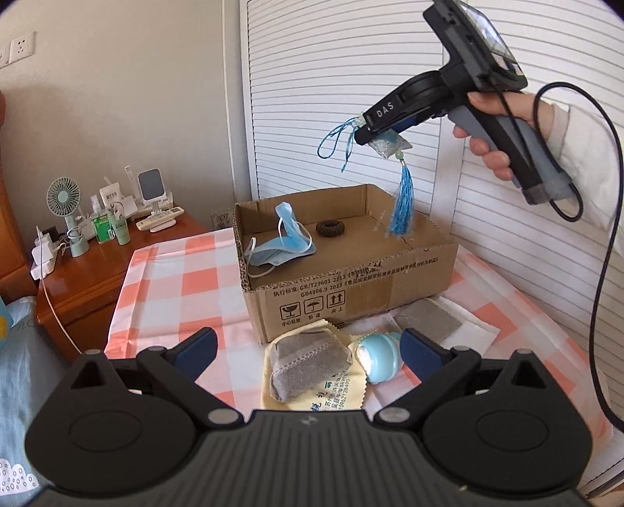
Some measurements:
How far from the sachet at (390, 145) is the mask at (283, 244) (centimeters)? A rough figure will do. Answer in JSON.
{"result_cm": 20}
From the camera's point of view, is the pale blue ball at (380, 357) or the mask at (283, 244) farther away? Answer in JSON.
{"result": "mask"}
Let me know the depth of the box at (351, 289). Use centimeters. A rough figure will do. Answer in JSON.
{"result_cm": 30}
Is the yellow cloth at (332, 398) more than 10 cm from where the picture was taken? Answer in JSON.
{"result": true}
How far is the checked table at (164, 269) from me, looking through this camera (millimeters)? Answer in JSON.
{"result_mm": 437}
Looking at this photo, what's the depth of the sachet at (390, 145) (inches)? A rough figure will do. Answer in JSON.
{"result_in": 11}
